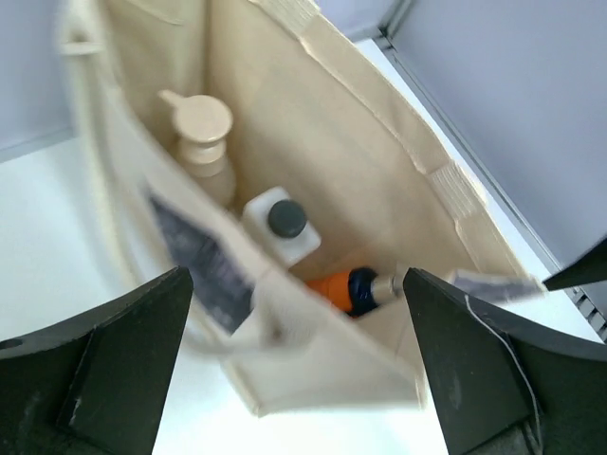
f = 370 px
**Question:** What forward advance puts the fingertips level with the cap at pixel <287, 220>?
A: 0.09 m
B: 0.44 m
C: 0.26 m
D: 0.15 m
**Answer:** D: 0.15 m

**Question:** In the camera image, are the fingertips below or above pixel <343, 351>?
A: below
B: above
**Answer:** B: above

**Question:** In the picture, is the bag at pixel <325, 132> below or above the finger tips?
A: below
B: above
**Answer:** B: above

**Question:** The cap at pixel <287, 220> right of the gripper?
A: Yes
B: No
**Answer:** B: No

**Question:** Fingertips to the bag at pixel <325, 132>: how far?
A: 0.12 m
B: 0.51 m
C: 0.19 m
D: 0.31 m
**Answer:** C: 0.19 m

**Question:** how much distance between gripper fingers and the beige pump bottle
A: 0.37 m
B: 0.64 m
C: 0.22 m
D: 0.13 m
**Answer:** C: 0.22 m

